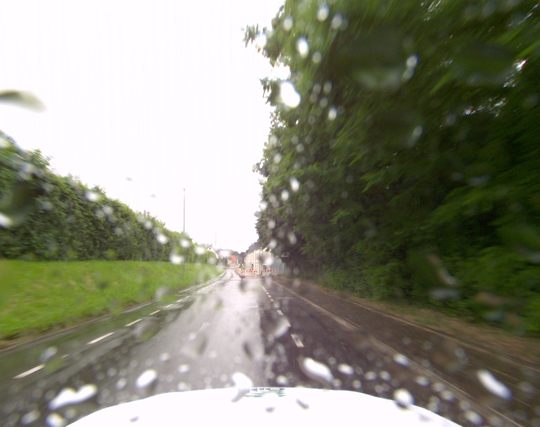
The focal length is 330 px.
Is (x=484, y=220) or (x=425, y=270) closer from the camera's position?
(x=484, y=220)

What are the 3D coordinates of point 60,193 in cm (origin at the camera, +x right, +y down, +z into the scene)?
(-919, -83, 1419)

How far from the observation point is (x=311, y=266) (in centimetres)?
2815

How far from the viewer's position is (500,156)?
5.98m

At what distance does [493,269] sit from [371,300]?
594 cm

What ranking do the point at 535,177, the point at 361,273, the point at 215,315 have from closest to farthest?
the point at 535,177 → the point at 215,315 → the point at 361,273

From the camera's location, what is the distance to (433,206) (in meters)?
8.98

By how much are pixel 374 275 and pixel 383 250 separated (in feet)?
7.47

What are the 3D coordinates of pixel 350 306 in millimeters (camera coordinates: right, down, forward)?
(2683, 3111, 10858)

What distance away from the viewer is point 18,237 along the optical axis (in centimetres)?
1106

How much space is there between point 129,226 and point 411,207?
18.3m

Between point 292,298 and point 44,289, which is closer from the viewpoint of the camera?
point 44,289

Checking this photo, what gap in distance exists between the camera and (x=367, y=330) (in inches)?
271

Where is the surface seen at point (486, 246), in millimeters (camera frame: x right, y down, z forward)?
(4047, 652, 6341)

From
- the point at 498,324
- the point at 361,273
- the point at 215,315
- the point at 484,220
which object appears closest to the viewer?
the point at 498,324

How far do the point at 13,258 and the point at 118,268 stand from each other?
5314mm

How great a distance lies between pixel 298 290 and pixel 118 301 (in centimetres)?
999

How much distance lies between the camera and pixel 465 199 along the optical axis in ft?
17.8

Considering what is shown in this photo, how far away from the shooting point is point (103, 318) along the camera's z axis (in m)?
9.77

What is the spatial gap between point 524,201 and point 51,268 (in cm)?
1306

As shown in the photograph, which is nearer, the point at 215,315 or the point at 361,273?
the point at 215,315

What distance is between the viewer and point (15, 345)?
19.4ft

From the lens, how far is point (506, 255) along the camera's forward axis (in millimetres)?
5953
